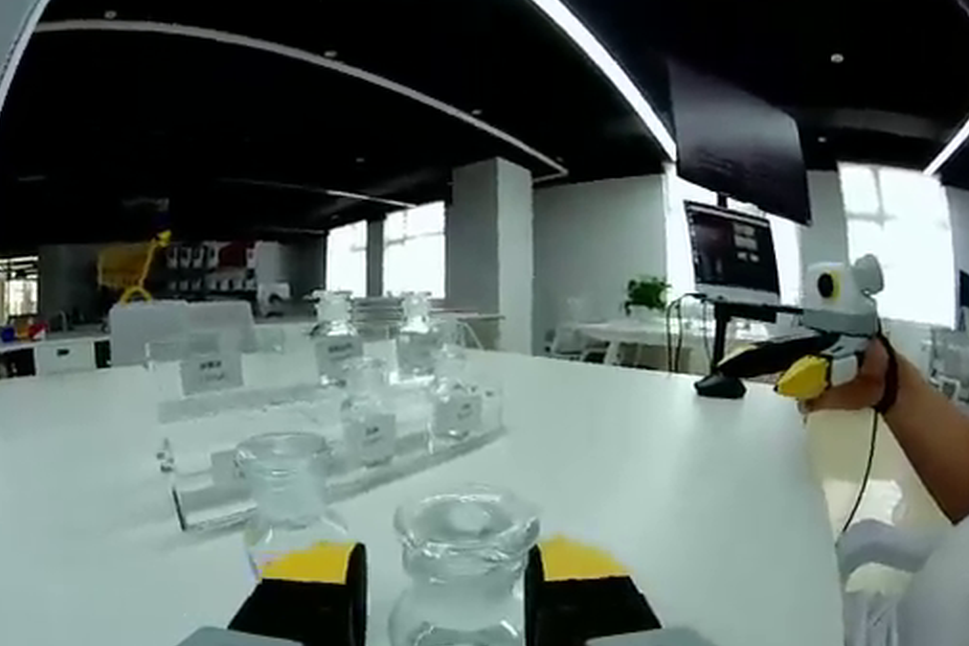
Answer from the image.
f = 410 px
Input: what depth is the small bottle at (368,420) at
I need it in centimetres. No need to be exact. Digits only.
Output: 32
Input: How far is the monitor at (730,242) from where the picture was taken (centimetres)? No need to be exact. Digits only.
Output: 84
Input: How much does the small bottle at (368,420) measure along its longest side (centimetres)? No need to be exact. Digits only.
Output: 9
